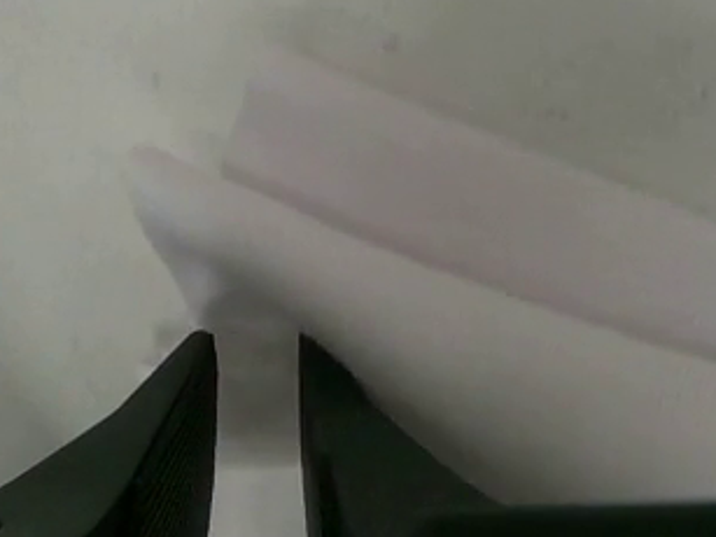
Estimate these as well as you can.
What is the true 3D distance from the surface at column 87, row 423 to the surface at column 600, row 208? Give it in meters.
0.123 meters

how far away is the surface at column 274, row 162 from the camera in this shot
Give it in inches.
6.5 inches

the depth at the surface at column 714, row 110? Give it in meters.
0.131 meters

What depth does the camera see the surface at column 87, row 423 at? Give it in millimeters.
202 millimeters

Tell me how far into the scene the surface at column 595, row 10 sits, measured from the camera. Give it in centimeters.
13.6 centimeters

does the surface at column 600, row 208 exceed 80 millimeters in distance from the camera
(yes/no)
yes

